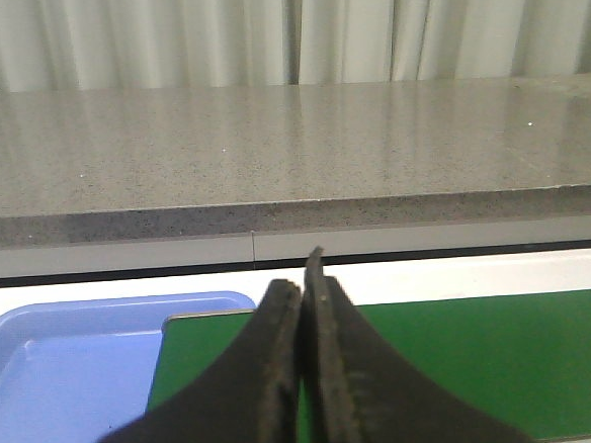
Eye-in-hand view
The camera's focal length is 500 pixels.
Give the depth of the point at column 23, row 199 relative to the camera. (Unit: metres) 0.601
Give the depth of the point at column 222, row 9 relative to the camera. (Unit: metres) 1.011
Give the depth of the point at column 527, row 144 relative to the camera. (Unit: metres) 0.741
